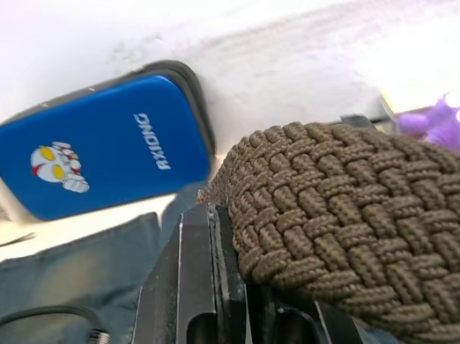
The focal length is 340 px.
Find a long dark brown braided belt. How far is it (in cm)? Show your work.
Location: (364, 221)
Endpoints: (338, 307), (411, 141)
Apparent size = √((411 - 338)² + (307 - 141)²) = 181 px
Physical size ≈ 3.2 cm
Distance from the camera = focal length × physical size / apparent size = 340 × 3.2 / 181 = 6.0 cm
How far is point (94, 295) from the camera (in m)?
0.433
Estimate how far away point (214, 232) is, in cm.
7.3
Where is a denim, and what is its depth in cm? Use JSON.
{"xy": [106, 287], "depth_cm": 44.0}
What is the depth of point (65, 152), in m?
0.594
